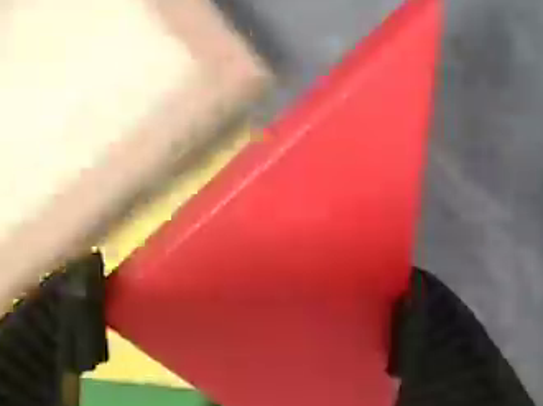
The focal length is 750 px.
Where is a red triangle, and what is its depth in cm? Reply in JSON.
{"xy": [262, 295], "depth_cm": 12.1}
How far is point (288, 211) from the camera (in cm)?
11.7
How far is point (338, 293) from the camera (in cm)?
12.3
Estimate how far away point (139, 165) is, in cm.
16.4
